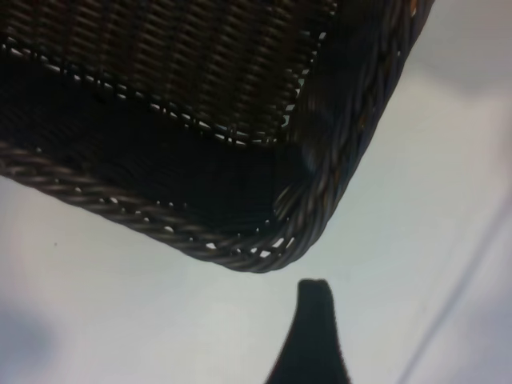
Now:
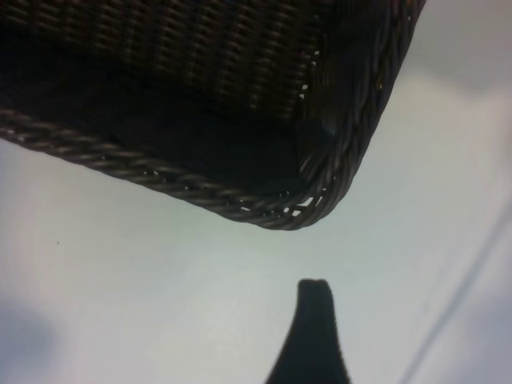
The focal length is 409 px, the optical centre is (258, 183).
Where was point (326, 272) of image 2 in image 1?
[323, 273]
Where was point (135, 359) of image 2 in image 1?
[133, 360]
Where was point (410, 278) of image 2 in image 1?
[407, 279]
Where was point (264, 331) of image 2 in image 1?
[261, 332]
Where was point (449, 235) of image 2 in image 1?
[445, 236]
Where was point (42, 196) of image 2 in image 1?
[40, 198]
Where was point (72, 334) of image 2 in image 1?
[70, 336]
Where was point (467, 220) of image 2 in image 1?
[463, 221]
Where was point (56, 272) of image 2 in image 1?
[53, 274]
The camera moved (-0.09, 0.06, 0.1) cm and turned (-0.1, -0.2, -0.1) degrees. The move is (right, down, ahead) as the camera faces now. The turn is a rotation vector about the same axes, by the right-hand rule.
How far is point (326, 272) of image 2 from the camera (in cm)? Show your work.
Same point in image 1: (323, 273)
Lens distortion: small
Without the rotation = (323, 273) rotated by (0.1, 0.2, 0.1) degrees = (324, 272)
Shift in x = 324 - 326 = -2 px, too small to triangulate
Depth by eye ≈ 30.0 cm
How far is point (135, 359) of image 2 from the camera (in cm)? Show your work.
Same point in image 1: (133, 360)
Lens distortion: small
Without the rotation = (133, 360) rotated by (0.1, 0.2, 0.1) degrees = (134, 359)
Shift in x = 134 - 135 = -1 px, too small to triangulate
Depth by eye ≈ 32.1 cm
